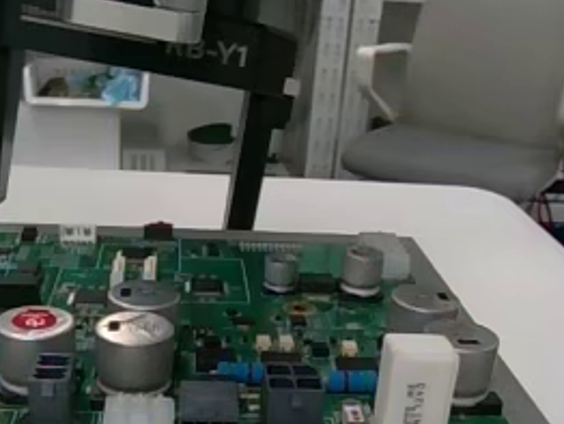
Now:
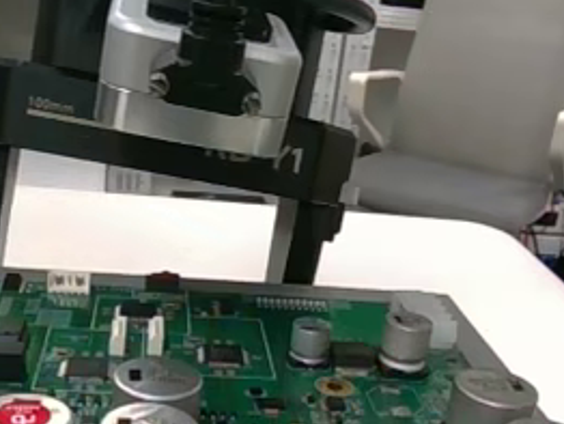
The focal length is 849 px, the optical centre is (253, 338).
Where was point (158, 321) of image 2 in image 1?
[152, 260]
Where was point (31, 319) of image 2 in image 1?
[45, 262]
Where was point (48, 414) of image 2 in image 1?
[54, 319]
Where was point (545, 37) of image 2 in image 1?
[551, 4]
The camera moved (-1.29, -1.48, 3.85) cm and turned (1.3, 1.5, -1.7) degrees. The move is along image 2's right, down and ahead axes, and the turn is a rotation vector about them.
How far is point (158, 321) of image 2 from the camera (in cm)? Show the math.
Same point in image 1: (152, 260)
Lens distortion: small
Without the rotation = (152, 260) rotated by (-1.3, -1.5, 1.7) degrees = (132, 276)
Shift in y = 276 − 321 = -45 px
Pixels from centre = 276 − 338 = -62 px
Depth = (focal length × move down − pixels from centre × move ahead) / shift = (849 × (-1.48) − (-62) × 3.85) / (-45) = (-1256.52 − (-238.7)) / (-45) = -1017.82 / (-45) = 22.6 cm
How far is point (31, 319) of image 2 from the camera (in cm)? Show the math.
Same point in image 1: (45, 262)
Lens distortion: small
Without the rotation = (45, 262) rotated by (-1.3, -1.5, 1.7) degrees = (24, 274)
Shift in y = 274 − 319 = -45 px
Pixels from centre = 274 − 338 = -64 px
Depth = (focal length × move down − pixels from centre × move ahead) / shift = (849 × (-1.48) − (-64) × 3.85) / (-45) = (-1256.52 − (-246.4)) / (-45) = -1010.12 / (-45) = 22.4 cm
